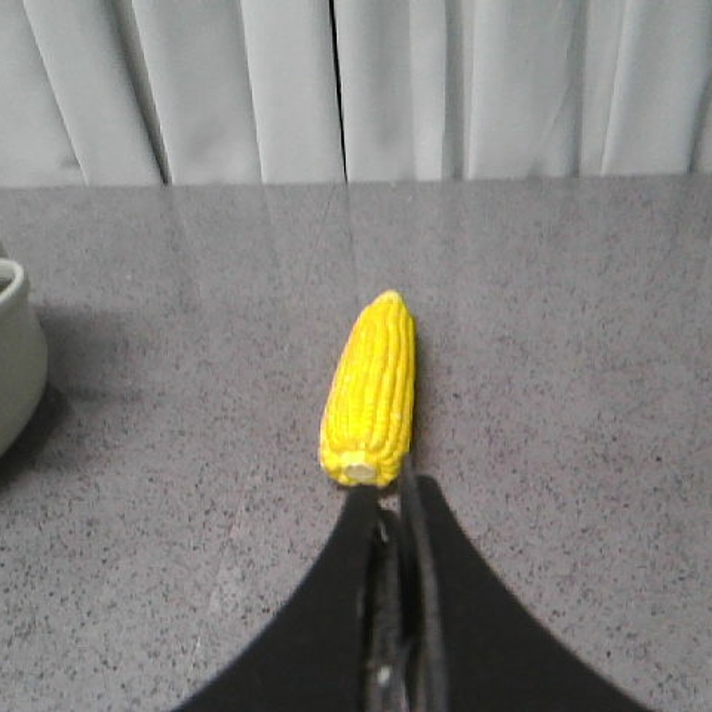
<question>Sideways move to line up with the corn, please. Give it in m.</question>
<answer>Left 0.013 meters.</answer>
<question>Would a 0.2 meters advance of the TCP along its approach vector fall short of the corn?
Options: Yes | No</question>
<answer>Yes</answer>
